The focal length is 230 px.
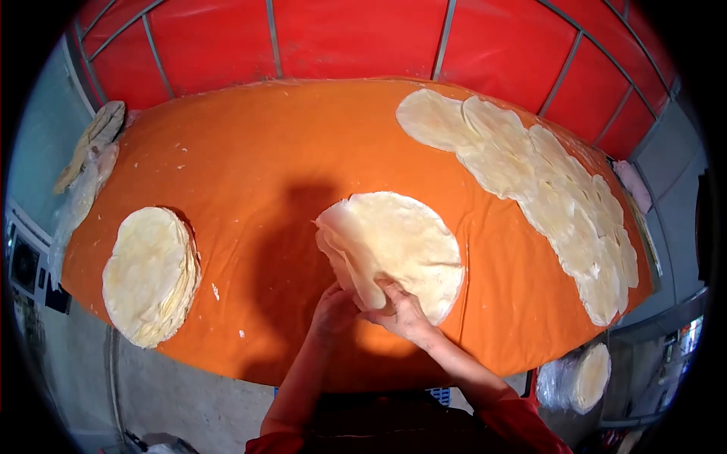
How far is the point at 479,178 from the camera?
0.686 metres

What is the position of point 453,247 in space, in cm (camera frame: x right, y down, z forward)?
(23.7, 4.7, 55.5)

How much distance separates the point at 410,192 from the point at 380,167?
0.383 ft

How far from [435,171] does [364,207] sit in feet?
0.859

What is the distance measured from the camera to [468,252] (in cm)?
56.2

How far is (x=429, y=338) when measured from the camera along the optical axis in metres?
0.338

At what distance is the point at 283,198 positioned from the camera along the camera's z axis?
0.601 metres

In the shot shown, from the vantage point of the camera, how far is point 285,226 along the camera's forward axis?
563 mm

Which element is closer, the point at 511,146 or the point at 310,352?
the point at 310,352

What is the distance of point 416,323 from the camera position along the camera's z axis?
34.8cm

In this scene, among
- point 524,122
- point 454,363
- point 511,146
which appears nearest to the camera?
point 454,363

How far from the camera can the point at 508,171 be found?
724 millimetres

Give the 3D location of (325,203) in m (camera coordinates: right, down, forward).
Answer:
(-0.089, -0.067, 0.602)

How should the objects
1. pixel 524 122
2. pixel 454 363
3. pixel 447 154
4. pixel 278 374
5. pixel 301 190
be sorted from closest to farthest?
pixel 454 363 → pixel 278 374 → pixel 301 190 → pixel 447 154 → pixel 524 122

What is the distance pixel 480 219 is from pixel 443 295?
259 millimetres

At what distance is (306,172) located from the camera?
64.5cm

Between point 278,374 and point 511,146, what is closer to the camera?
point 278,374

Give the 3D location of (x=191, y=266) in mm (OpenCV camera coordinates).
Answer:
(-412, 93, 454)

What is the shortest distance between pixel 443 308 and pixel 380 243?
21.8cm

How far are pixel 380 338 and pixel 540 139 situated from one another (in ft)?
4.089

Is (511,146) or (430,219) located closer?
(430,219)

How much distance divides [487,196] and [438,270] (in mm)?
319

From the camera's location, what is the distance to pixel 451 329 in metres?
0.463
